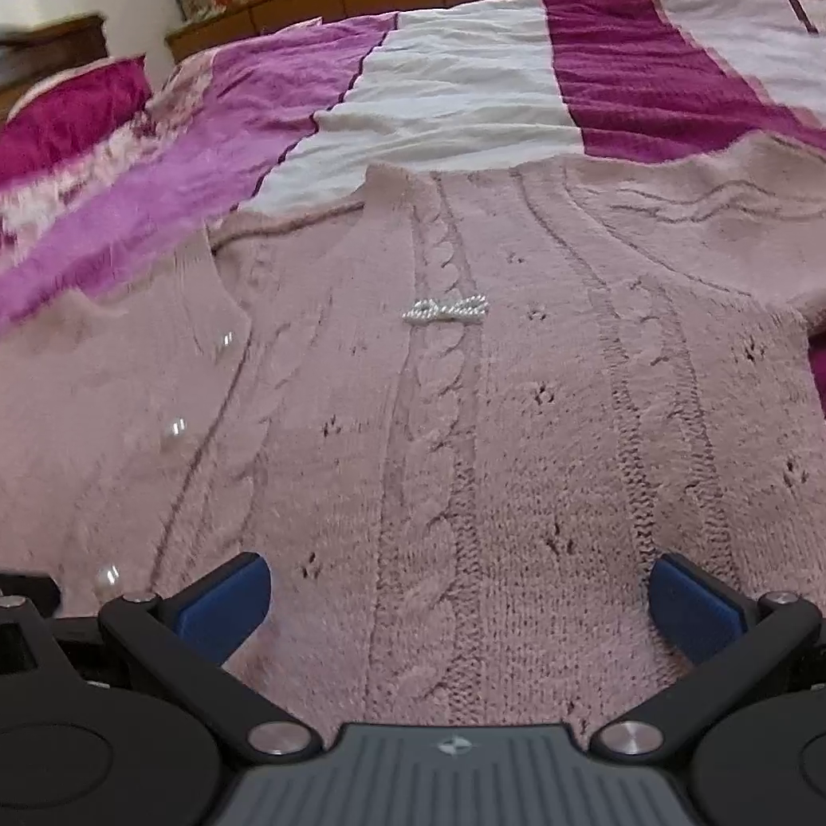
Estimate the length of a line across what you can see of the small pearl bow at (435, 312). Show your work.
Physical size ≈ 3.7 cm
Opposite edges: (402, 315), (488, 308)
Apparent size = √((488 − 402)² + (315 − 308)²) = 86 px
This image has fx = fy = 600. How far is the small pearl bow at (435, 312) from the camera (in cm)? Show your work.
Depth = focal length × physical size / apparent size = 600 × 3.7 / 86 = 25.8 cm
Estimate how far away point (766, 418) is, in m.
0.161
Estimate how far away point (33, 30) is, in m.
1.215
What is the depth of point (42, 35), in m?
1.258
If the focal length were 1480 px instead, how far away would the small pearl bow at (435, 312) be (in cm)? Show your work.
Depth = focal length × physical size / apparent size = 1480 × 3.7 / 86 = 63.7 cm
